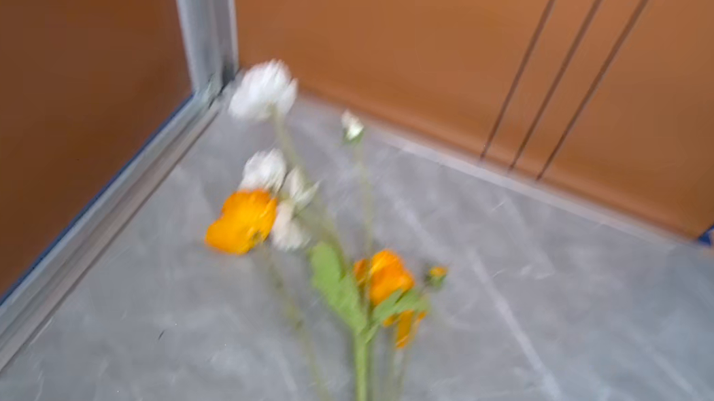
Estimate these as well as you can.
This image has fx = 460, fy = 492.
the orange-yellow flower seen at (245, 224) overall length	5.8 cm
